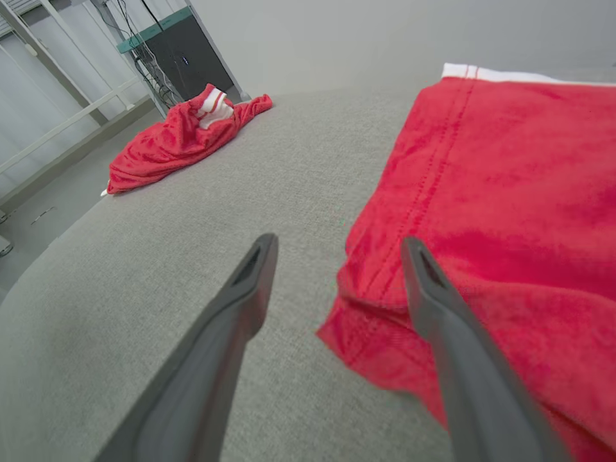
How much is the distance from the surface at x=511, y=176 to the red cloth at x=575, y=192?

2 centimetres

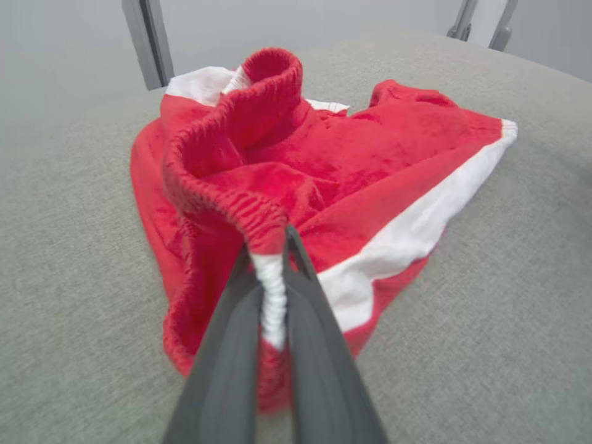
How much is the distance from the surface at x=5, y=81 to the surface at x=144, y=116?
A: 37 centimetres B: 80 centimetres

A

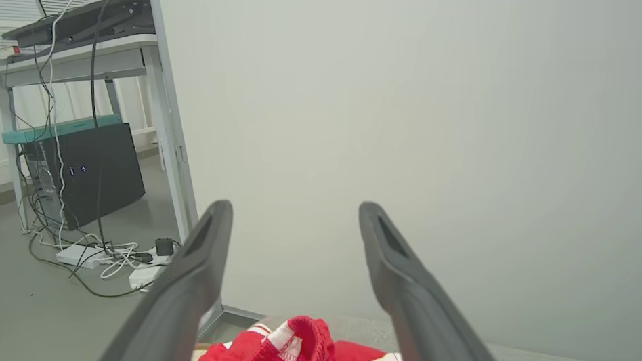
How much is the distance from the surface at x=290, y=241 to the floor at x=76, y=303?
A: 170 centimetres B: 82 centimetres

B

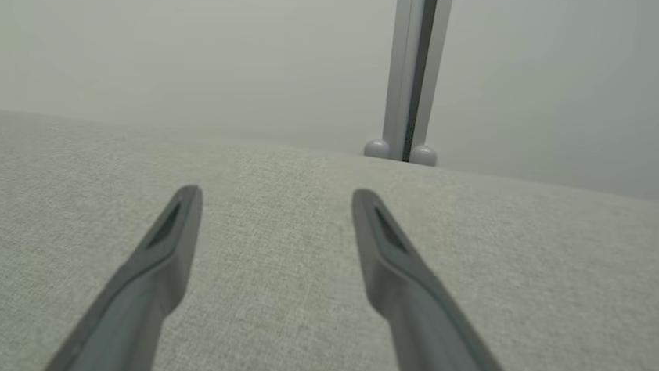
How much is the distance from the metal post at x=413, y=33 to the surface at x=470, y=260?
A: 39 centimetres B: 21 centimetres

A

